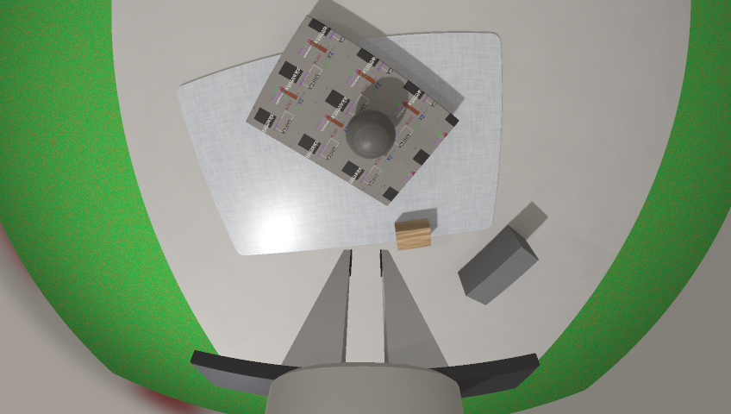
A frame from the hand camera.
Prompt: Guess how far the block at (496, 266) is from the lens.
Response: The block at (496, 266) sits about 341 millimeters away.

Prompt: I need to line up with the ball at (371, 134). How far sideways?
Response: Estimate: 3 millimeters right.

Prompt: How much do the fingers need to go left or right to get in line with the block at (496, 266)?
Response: 172 millimeters right, approximately.

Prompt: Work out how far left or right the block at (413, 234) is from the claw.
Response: From here, 56 millimeters right.

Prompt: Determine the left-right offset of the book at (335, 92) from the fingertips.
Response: Maybe 29 millimeters left.

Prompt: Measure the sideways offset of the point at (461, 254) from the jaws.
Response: 136 millimeters right.

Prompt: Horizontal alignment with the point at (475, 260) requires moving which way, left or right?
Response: I'd say right.

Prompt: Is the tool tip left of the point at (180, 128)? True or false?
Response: false

